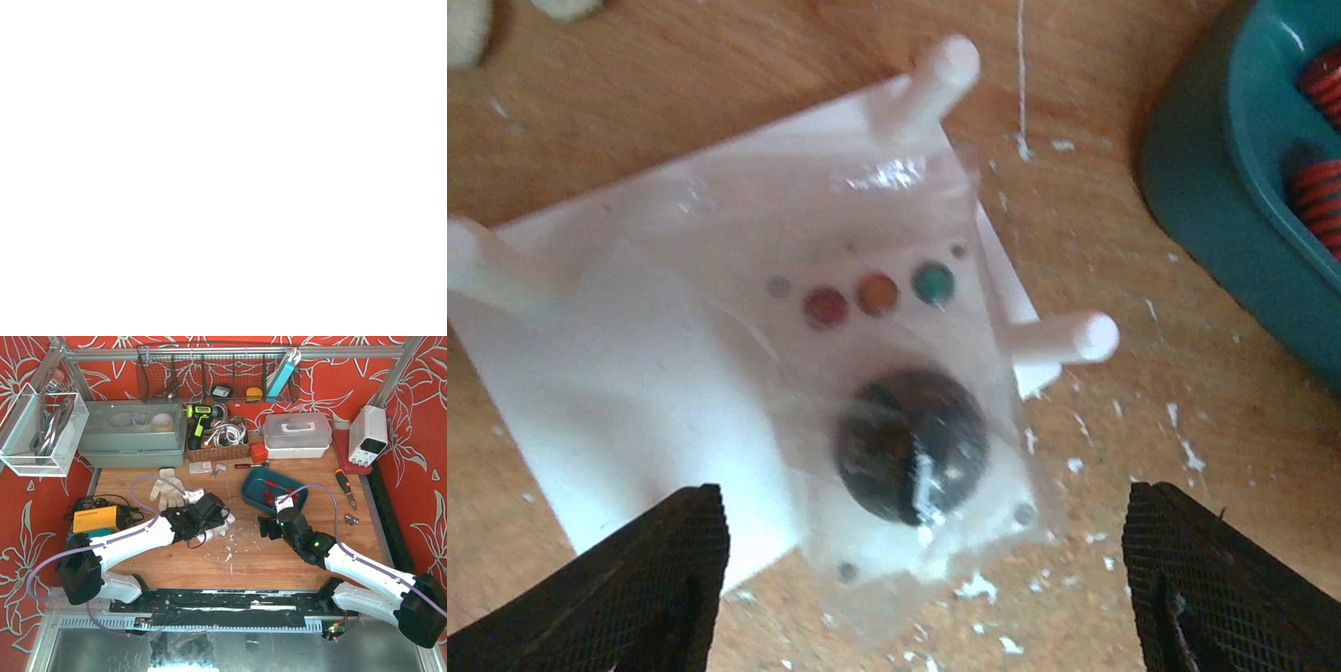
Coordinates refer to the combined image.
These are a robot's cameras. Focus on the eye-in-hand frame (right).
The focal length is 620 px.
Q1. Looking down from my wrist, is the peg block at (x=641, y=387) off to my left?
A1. yes

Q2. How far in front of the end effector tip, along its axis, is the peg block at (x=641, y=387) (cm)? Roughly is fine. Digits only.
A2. 8

